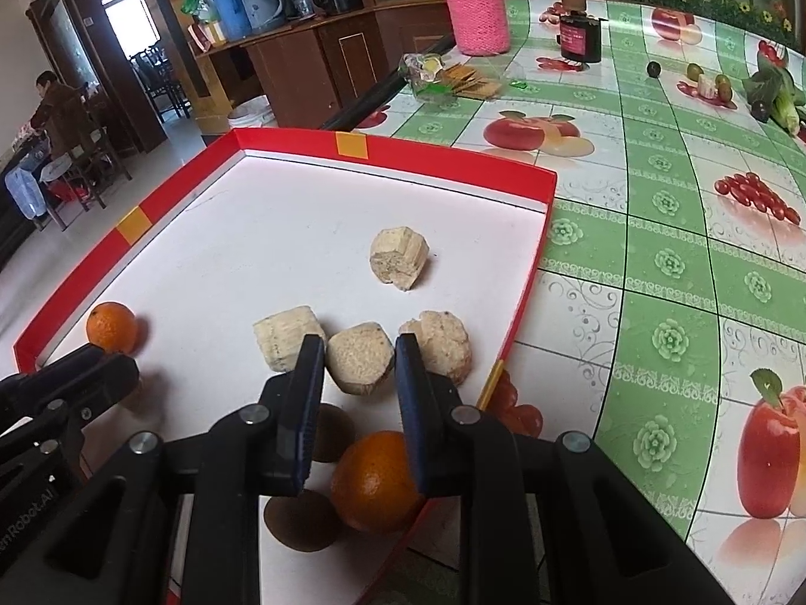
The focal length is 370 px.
The width across the beige fruit chunk near <398, 252> works out to 25 mm.
The distance between the lens and the brown round fruit near <335, 427> is 118 mm.
